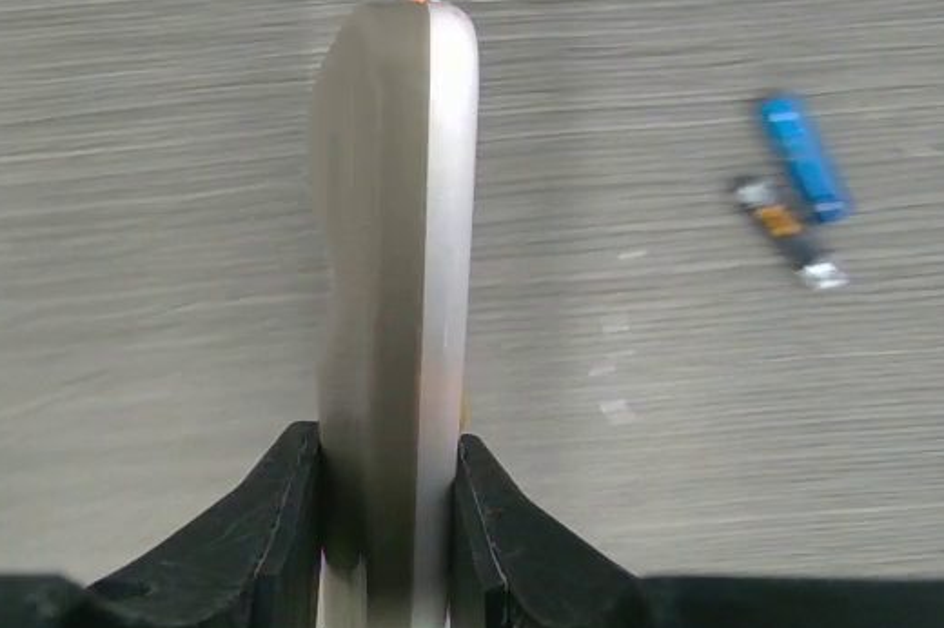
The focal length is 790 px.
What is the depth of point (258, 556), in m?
0.087
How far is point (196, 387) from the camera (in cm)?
26.0
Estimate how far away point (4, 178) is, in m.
0.253
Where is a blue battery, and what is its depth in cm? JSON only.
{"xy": [781, 107], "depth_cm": 23.9}
